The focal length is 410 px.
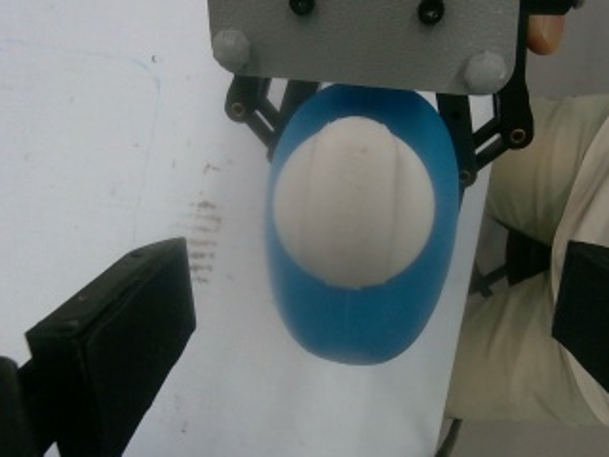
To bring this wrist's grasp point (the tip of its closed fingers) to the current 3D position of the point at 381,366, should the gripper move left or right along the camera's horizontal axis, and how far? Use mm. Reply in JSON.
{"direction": "right", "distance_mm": 51}

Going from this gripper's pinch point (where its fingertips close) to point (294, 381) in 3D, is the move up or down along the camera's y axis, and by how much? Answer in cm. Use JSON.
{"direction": "down", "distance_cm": 12.8}

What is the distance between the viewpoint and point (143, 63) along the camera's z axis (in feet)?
1.25

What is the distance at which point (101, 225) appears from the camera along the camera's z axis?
38.6 centimetres

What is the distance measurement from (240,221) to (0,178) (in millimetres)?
229

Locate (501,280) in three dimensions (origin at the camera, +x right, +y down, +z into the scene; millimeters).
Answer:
(435, 116, 882)

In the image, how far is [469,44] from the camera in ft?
0.33

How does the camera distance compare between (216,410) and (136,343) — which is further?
(216,410)

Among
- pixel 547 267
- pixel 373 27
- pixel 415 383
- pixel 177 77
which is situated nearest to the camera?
pixel 373 27

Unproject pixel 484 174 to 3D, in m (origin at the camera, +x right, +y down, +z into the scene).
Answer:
(0.157, -0.047, 0.350)

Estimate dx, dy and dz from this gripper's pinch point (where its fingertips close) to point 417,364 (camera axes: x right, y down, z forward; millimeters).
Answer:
(82, 111, 240)

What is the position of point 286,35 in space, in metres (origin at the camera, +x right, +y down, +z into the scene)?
(-0.005, -0.052, 0.111)

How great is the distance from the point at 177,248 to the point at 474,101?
332mm

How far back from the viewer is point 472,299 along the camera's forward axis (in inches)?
35.20

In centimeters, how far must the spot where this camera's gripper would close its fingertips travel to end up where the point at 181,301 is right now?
4.9

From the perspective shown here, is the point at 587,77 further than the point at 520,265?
Yes

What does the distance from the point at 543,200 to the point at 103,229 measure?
47.5 centimetres

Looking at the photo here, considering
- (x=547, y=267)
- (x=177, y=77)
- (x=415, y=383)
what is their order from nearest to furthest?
(x=415, y=383) < (x=177, y=77) < (x=547, y=267)

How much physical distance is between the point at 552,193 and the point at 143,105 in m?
0.45

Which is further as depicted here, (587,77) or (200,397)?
(587,77)

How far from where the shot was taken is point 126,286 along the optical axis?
2.93 inches

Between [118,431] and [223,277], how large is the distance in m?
0.31

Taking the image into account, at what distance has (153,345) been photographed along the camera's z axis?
8.0 cm

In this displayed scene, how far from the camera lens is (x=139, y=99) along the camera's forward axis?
382mm

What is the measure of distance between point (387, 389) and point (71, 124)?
37.1 centimetres

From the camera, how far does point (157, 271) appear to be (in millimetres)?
82

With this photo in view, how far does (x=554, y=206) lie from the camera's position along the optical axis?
46.8cm
